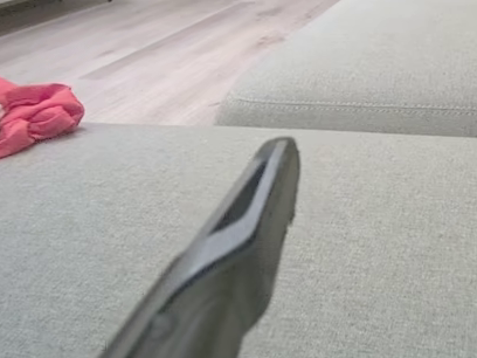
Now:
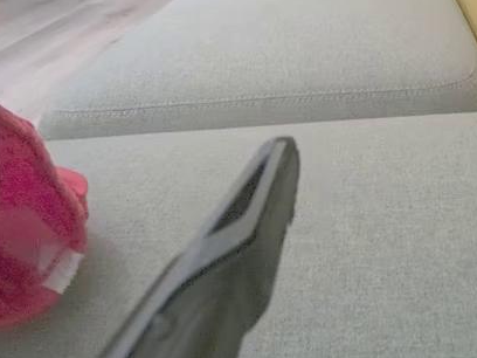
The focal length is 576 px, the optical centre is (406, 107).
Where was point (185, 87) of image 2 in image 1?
[352, 89]
